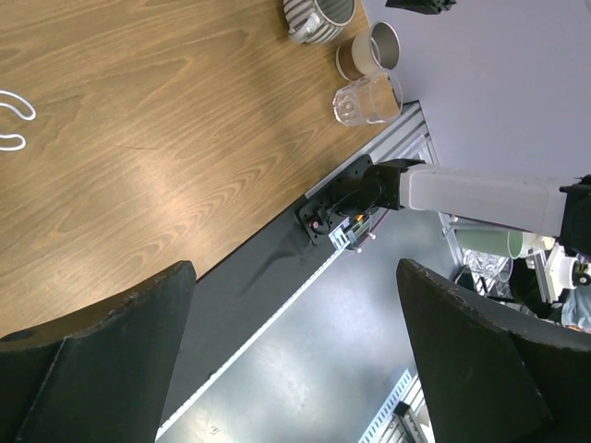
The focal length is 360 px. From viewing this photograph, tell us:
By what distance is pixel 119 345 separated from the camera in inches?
3.47

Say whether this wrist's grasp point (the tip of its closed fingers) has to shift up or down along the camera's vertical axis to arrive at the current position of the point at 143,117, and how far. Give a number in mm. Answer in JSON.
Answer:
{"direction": "up", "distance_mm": 145}

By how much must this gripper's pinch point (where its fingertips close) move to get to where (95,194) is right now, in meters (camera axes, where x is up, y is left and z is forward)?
(0.051, 0.224, 0.249)

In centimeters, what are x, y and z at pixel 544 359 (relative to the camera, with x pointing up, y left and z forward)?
(-2.3, -4.2, 6.1)

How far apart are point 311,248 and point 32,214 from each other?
14.87 inches

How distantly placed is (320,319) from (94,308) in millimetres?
550

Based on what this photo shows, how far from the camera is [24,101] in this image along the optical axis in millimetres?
347

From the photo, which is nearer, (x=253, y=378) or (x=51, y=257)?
(x=51, y=257)

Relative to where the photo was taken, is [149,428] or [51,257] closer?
[149,428]

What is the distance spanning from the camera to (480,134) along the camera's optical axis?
73.3 centimetres

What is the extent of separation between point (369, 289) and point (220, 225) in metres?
0.34

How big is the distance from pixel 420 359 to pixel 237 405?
470 millimetres

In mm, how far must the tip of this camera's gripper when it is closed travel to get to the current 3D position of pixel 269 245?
399

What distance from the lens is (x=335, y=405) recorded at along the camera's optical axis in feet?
2.13

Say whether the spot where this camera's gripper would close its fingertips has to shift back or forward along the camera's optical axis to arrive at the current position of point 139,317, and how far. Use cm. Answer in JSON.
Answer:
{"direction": "back", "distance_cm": 5.0}

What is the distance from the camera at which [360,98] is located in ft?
1.89

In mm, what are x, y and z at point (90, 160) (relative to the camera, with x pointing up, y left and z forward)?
(71, 229, 395)

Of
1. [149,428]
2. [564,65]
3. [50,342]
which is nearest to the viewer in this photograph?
[50,342]

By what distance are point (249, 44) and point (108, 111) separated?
0.740 feet

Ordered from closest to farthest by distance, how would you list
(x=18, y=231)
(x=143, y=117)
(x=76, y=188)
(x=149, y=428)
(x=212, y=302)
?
(x=149, y=428), (x=18, y=231), (x=76, y=188), (x=143, y=117), (x=212, y=302)

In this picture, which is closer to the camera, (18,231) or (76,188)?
(18,231)

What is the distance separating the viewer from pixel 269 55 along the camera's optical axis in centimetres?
53.9

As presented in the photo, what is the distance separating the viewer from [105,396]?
8.2cm

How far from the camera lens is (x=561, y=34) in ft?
1.82

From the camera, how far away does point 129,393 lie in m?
0.09

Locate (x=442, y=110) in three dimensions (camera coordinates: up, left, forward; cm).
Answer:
(24.1, -30.4, 75.7)

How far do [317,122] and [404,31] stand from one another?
0.970ft
